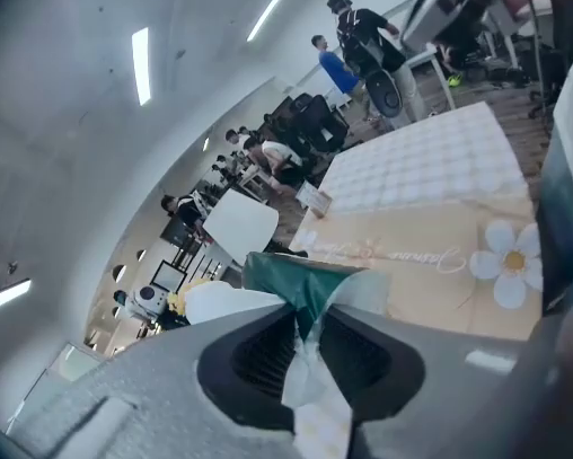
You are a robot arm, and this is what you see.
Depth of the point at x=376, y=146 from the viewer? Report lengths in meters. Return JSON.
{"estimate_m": 0.675}
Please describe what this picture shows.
A tilted wide-angle view shows a dark gripper holding a green and whitish item near a table with a checked and floral covering, while several people stand or work in a room with desks and office chairs.
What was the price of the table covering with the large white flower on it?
The price of the table covering cannot be determined from the photo.
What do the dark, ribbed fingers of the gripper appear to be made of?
Flexible black plastic or rubber
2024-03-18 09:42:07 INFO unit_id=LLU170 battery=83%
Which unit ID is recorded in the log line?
The recorded unit ID is LLU170.
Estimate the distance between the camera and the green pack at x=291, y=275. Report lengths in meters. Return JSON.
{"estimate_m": 0.119}
